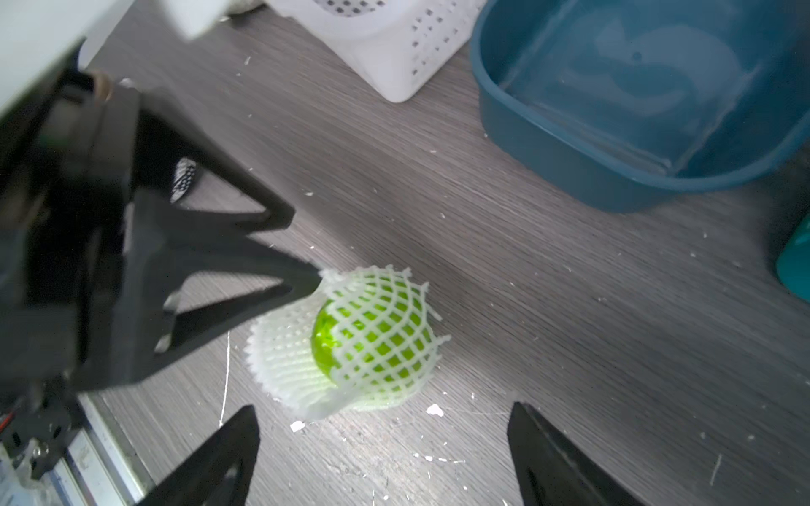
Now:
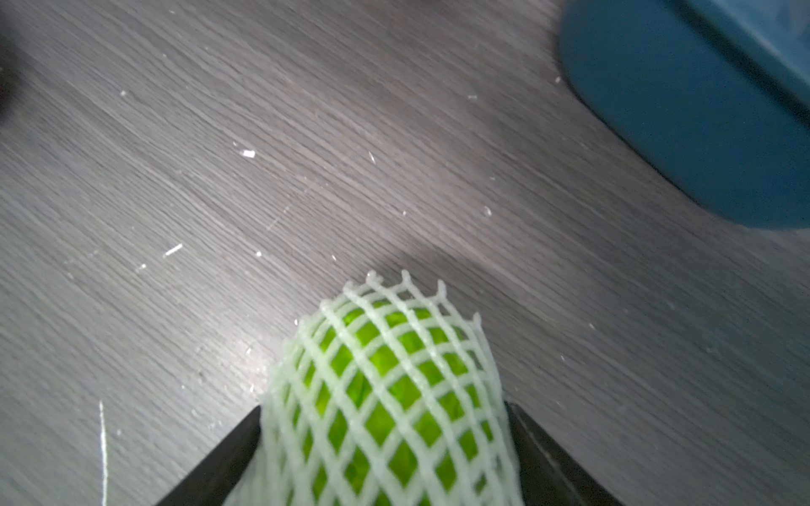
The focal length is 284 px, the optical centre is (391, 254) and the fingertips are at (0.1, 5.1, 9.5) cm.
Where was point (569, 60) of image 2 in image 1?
[486, 124]
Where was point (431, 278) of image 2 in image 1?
[407, 256]
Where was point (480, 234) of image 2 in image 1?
[437, 229]
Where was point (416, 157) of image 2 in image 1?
[399, 188]
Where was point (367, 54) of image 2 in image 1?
[373, 135]
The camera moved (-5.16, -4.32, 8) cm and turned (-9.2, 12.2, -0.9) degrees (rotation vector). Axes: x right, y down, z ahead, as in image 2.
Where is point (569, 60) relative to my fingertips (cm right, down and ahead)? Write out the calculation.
Same point in image 1: (486, 124)
Lens distortion: small
Without the rotation = (486, 124) rotated by (9.2, -12.2, 0.9) degrees = (430, 73)
Parallax in x = 430 - 569 = -139 px
Pixels from centre = 430 - 391 = 39 px
Depth = (focal length · move right - pixels from centre · move ahead) / parallax = (284 · (-5.16) - 39 · 8) / (-139) = (-1465.44 - 312) / (-139) = -1777.44 / (-139) = 12.8 cm
Right of the camera ≈ 8.1 cm
Down from the camera ≈ -8.2 cm
From the fingertips = (right, down, depth) - fingertips = (8.1, -8.2, 12.8) - (0.1, 5.1, 9.5) = (8.0, -13.3, 3.3) cm
Would closing now pinch that exact spot? no
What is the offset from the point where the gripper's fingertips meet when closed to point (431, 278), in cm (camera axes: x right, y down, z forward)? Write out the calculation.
Same point in image 1: (407, 256)
Lens distortion: small
Without the rotation = (407, 256) rotated by (9.2, -12.2, 0.9) degrees = (346, 209)
Parallax in x = 346 - 431 = -85 px
Pixels from centre = 346 - 391 = -45 px
Depth = (focal length · move right - pixels from centre · move ahead) / parallax = (284 · (-5.16) - (-45) · 8) / (-85) = (-1465.44 - (-360)) / (-85) = -1105.44 / (-85) = 13.0 cm
Right of the camera = (x - centre x) · depth / focal length = (431 - 391) · 13.0 / 284 = 1.8 cm
Down from the camera = (y - centre y) · depth / focal length = (278 - 254) · 13.0 / 284 = 1.1 cm
From the fingertips = (right, down, depth) - fingertips = (1.8, 1.1, 13.0) - (0.1, 5.1, 9.5) = (1.7, -4.0, 3.5) cm
Would closing now pinch that exact spot? no
